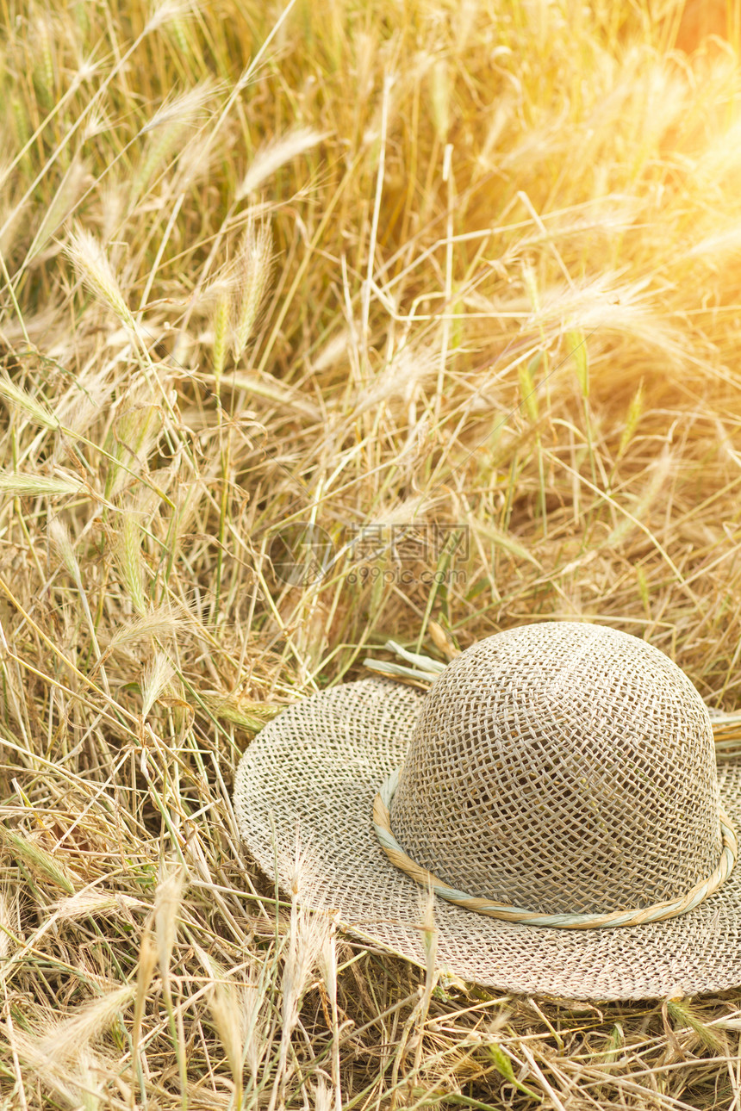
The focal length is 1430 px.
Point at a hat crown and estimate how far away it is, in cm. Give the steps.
Location: (563, 773)
Endpoints: (407, 760), (718, 789)
Size in the image = √((718 − 407)² + (789 − 760)²) = 312 px
Real size ≈ 17.5 cm
Distance = focal length × real size / size in the image = 1430 × 17.5 / 312 = 80.2 cm
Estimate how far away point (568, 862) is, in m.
0.791
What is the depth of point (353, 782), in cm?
89.5
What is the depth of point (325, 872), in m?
0.811
